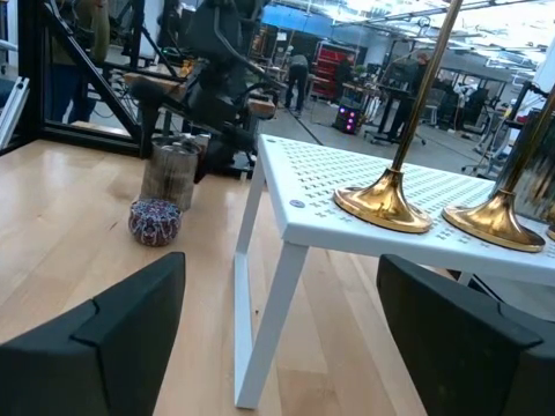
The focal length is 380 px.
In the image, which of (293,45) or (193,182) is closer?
(193,182)

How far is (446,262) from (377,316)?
0.21 meters

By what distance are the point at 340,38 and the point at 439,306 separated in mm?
4033

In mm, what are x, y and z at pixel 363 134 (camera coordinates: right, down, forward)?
(890, -768, 3988)

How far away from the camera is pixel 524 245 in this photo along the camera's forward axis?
9.89 inches

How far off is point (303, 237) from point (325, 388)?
0.16 m

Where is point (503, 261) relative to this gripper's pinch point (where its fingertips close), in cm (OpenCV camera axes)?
(13.1, 1.4, 12.3)

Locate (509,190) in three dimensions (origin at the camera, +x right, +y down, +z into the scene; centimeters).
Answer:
(16.2, -1.3, 27.3)

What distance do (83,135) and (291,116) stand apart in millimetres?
3245

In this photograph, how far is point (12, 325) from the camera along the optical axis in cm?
27.8

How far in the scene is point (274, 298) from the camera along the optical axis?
22.7cm

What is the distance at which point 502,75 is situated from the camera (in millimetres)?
3521

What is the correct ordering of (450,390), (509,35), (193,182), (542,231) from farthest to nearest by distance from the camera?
(509,35), (193,182), (542,231), (450,390)

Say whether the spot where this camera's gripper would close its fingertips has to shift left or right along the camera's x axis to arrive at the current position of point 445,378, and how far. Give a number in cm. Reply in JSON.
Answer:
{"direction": "right", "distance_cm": 3.1}

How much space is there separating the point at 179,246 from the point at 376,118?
378.0 cm

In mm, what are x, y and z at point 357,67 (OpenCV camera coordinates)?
(790, -1397, 3779)

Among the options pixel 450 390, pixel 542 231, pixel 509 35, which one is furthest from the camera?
pixel 509 35

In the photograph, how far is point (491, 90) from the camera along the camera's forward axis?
358.0cm

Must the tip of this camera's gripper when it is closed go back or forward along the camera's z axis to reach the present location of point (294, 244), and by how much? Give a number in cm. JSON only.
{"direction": "forward", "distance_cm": 10.1}

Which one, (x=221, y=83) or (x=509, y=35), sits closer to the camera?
(x=221, y=83)

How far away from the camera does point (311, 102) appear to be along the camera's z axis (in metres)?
3.92

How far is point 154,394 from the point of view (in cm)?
8.2

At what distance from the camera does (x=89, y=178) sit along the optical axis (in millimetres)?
568

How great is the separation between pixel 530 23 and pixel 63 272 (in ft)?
13.66

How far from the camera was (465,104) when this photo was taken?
12.075 ft

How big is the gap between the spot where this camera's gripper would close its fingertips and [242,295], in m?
0.29

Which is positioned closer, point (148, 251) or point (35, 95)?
point (148, 251)
